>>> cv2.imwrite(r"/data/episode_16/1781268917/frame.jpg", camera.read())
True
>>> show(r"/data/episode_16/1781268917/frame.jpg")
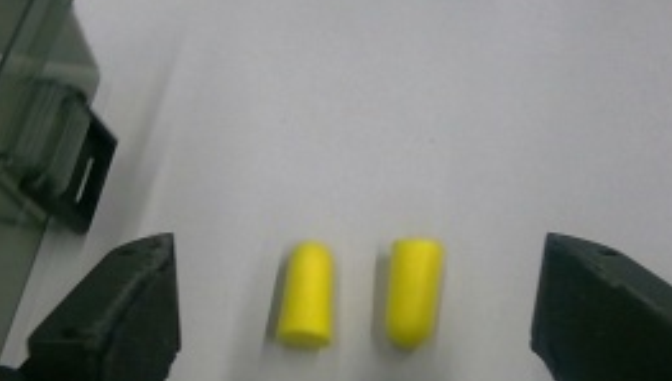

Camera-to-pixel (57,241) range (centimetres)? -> ~13.8 centimeters
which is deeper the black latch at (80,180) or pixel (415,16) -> pixel (415,16)
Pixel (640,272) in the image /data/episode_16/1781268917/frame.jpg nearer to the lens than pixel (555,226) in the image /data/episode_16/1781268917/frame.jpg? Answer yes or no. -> yes
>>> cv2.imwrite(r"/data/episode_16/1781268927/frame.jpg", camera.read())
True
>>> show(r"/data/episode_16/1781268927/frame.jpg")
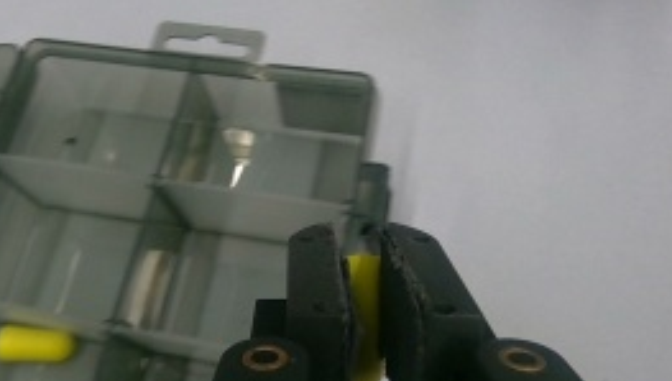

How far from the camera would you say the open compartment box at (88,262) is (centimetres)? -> ~21.0 centimeters
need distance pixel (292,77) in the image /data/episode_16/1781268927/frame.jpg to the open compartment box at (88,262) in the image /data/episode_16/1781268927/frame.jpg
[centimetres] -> ~10.6 centimeters
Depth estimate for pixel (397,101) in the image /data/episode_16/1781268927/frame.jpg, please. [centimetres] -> ~24.0 centimeters
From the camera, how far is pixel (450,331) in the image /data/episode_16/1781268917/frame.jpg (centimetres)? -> ~13.8 centimeters
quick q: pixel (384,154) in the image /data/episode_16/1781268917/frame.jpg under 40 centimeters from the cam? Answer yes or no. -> yes
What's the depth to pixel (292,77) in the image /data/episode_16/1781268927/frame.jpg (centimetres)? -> ~19.9 centimeters
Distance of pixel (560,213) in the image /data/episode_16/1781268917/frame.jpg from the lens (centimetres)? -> ~15.7 centimeters
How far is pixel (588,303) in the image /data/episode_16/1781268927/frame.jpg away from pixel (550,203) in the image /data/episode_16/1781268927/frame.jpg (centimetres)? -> ~4.0 centimeters
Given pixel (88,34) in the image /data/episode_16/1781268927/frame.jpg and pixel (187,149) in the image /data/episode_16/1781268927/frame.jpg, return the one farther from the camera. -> pixel (88,34) in the image /data/episode_16/1781268927/frame.jpg
